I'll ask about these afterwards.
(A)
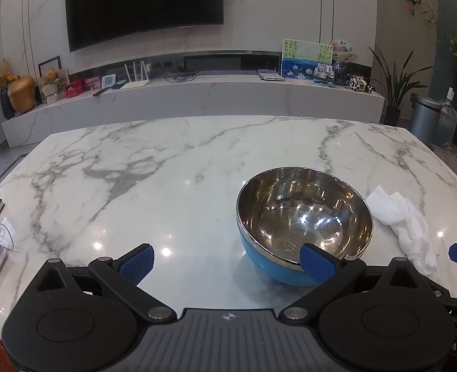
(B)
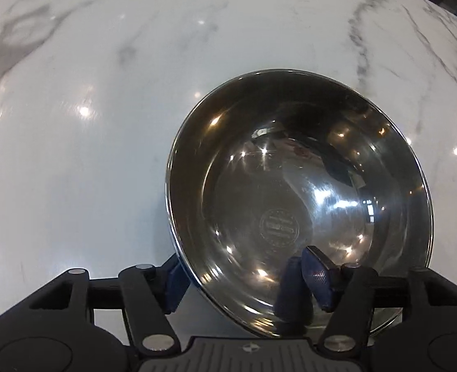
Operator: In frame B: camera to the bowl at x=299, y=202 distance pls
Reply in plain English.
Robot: 16 centimetres, roughly.
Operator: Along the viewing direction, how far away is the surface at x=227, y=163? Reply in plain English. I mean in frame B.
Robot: It's roughly 15 centimetres from the lens.
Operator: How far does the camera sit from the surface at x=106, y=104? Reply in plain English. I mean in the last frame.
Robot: Roughly 20 centimetres.
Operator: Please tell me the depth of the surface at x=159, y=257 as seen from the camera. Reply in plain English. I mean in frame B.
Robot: Its depth is about 17 centimetres.
